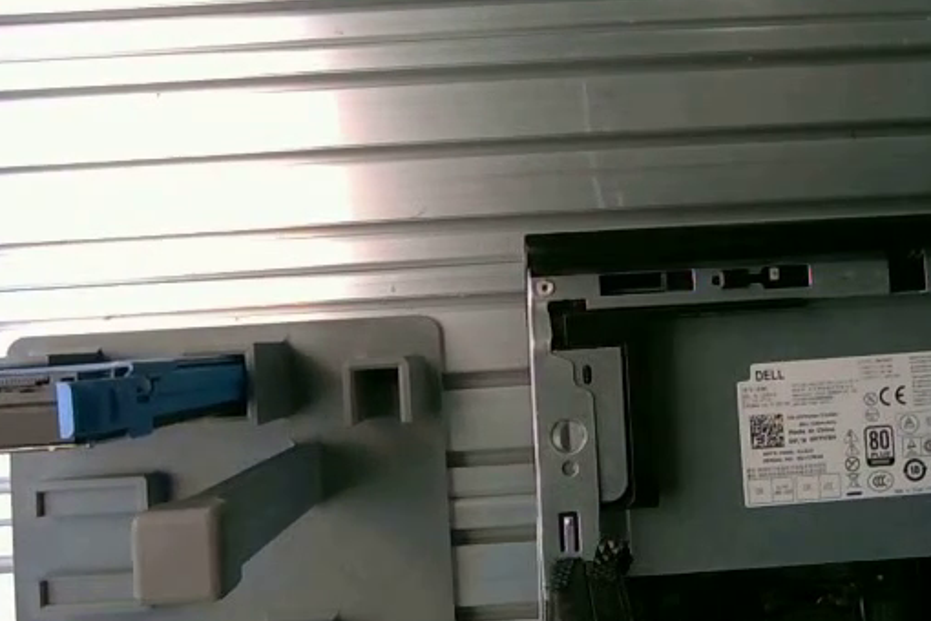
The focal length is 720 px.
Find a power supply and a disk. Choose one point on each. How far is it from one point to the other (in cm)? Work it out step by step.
Power supply: at (816, 446), depth ≈ 21.5 cm
Disk: at (68, 404), depth ≈ 20.3 cm
Difference in the image plane ≈ 21.7 cm
Depth difference = 21.5 - 20.3 = 1.2 cm
Straight-line distance = sqrt(difference in the image plane^2 + depth difference^2) = sqrt(21.7^2 + 1.2^2) = 21.7 cm
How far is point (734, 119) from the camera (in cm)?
37.6
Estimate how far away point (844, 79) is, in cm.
37.8
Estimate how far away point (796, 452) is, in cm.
21.4
